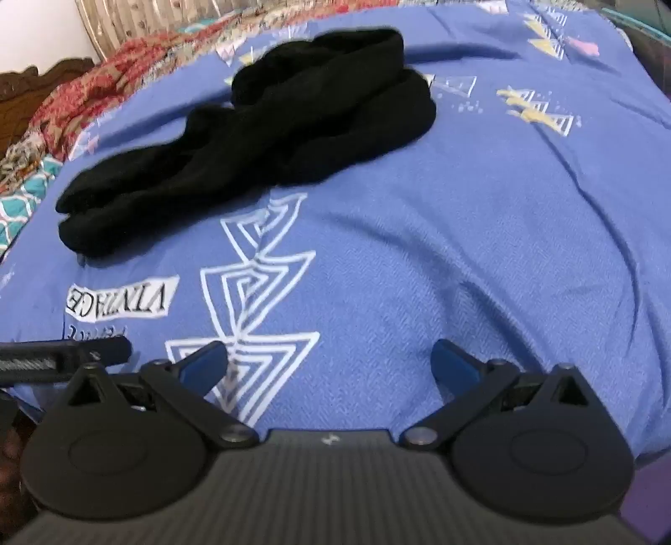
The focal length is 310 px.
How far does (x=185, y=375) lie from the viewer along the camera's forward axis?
0.085 meters

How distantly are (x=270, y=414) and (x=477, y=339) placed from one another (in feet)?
0.301

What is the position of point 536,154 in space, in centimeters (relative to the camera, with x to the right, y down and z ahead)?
(15.3, -8.5, 18.3)

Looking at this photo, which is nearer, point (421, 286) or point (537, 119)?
point (421, 286)

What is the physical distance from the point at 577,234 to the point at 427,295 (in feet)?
0.323

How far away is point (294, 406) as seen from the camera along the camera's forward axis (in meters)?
0.121

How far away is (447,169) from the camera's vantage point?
19.3 centimetres

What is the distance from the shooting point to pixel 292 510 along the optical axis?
3.7 centimetres

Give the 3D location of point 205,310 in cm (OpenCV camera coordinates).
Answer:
(-7.1, 2.4, 16.9)

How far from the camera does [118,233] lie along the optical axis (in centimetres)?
23.1

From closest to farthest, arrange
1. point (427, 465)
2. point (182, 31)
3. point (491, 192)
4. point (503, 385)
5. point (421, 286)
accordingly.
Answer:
1. point (427, 465)
2. point (503, 385)
3. point (421, 286)
4. point (491, 192)
5. point (182, 31)

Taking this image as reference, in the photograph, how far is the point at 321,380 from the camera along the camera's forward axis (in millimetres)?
125

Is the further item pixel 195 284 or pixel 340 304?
pixel 195 284

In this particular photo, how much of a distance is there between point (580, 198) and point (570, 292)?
79 mm

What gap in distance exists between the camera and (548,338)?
0.343ft

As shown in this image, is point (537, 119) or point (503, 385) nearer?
point (503, 385)

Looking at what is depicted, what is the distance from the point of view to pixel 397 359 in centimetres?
12.1

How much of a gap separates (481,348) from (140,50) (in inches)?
44.08

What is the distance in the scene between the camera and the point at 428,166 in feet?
0.659

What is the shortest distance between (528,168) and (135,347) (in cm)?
28.3

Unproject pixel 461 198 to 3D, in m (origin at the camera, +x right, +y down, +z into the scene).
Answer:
(0.078, -0.041, 0.170)

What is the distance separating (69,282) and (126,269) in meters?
0.094

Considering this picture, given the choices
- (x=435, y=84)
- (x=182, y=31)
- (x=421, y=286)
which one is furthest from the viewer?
(x=182, y=31)
